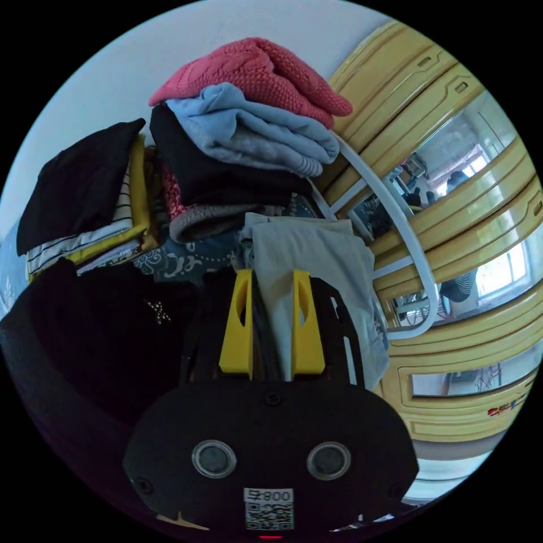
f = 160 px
(1) What distance separates pixel x=156, y=166 from the camera?
Solution: The depth is 261 millimeters.
(2) Of the two, pixel x=205, y=193 and pixel x=159, y=261, which one is farther back?
Solution: The more distant is pixel x=159, y=261.
(3) How distant is pixel x=248, y=152 from pixel x=172, y=201?
Solution: Roughly 156 millimeters.
(4) Find the depth of pixel x=248, y=152.
Solution: 190 millimeters.
(5) Need depth of pixel x=185, y=277 from the camera.
Solution: Roughly 271 millimeters from the viewpoint.
(6) How far does pixel x=317, y=189 lie from the point of view of this shot?
Solution: It's roughly 524 millimeters from the lens.
(7) Pixel x=172, y=201 is how far from the camera?
Solution: 231 millimeters, roughly.
